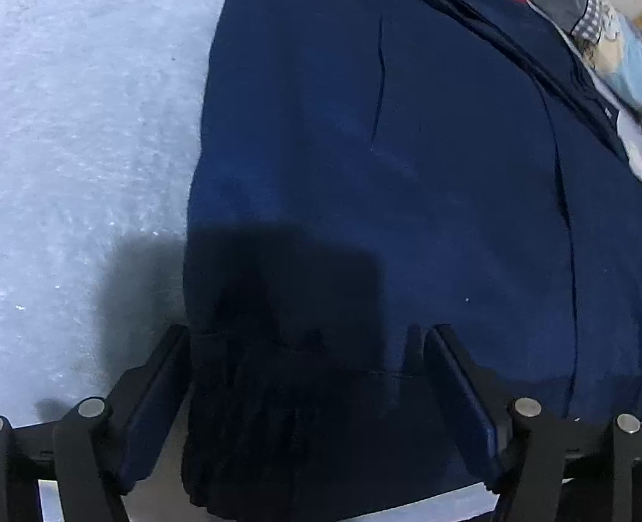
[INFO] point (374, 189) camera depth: 14.3 cm
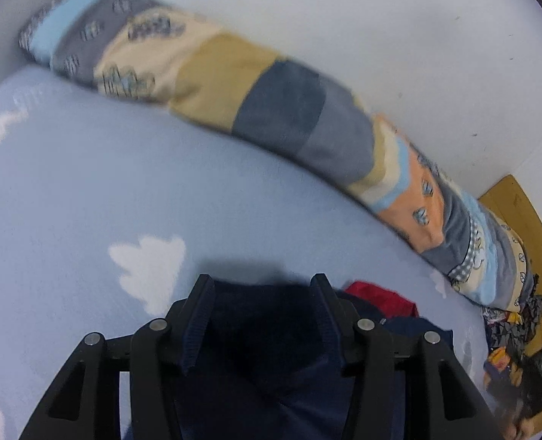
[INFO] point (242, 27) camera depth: 60.3 cm
